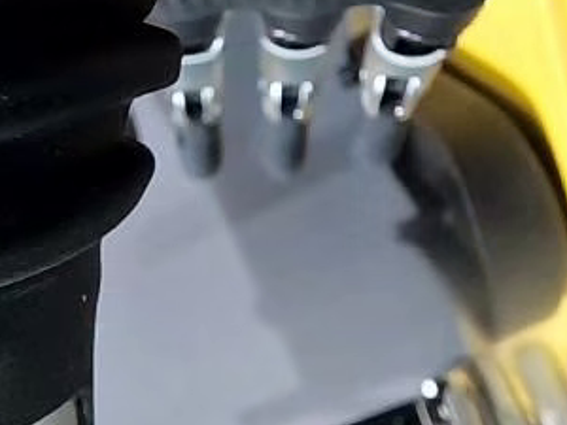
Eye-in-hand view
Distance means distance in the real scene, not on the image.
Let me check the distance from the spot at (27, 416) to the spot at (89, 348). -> 1.3 cm
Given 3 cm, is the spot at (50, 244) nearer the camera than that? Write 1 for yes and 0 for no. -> 0
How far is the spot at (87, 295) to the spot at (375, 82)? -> 11.9 cm
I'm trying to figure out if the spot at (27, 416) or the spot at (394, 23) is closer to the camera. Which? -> the spot at (27, 416)
